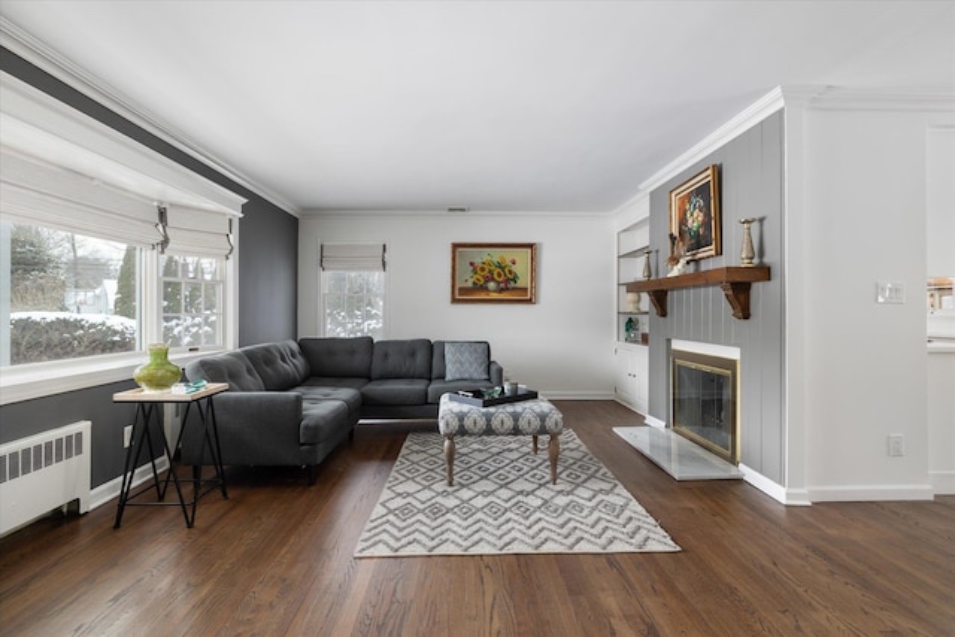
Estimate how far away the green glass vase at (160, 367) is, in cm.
262.3
